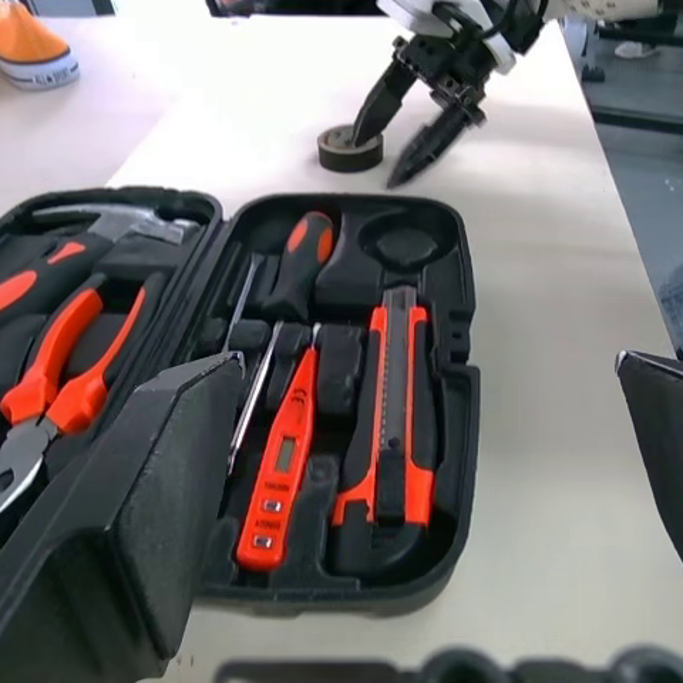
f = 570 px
- Could a parallel gripper set to 3 cm close around the screwdriver near 262,544? Yes or no?
= Yes.
- Work out how far the screwdriver near 262,544 is from the camera's viewpoint. Answer in cm. Just the number.
= 19.9
